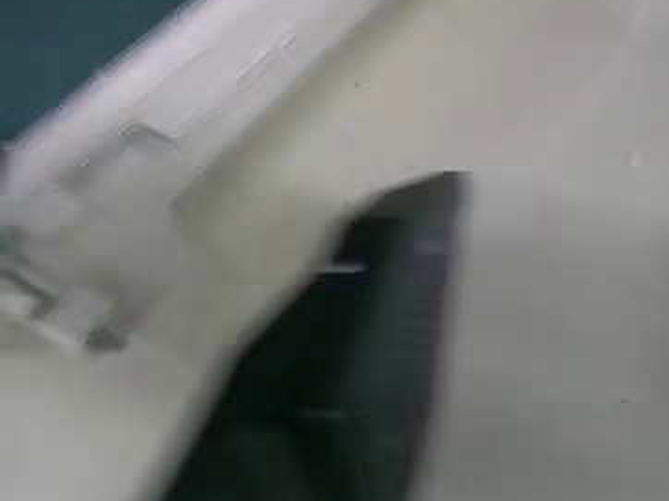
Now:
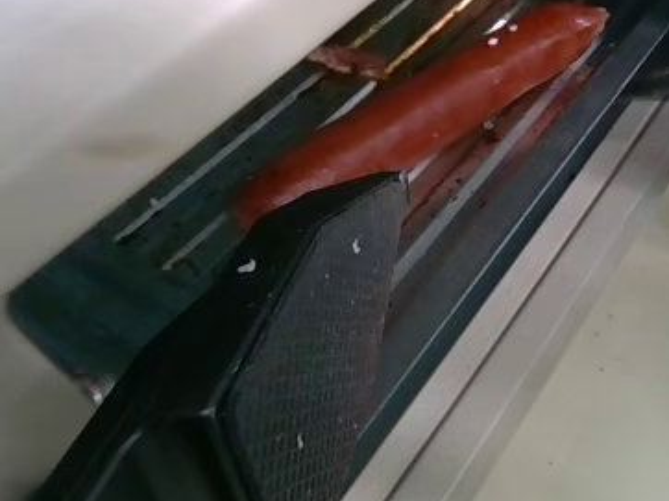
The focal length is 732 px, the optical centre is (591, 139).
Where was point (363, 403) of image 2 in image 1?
on the gripper
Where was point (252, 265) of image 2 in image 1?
on the gripper
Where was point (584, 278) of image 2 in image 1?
out of view
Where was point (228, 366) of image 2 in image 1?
on the gripper
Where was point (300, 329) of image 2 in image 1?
on the gripper
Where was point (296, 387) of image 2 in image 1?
on the gripper
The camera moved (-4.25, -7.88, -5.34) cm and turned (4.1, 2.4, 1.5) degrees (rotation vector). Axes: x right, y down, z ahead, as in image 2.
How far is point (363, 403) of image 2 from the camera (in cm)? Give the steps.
Match in image 1: it moves with the camera, so can't triangulate
Estimated depth ≈ 8.4 cm
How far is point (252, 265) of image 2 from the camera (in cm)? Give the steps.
Match in image 1: it moves with the camera, so can't triangulate
Estimated depth ≈ 7.2 cm
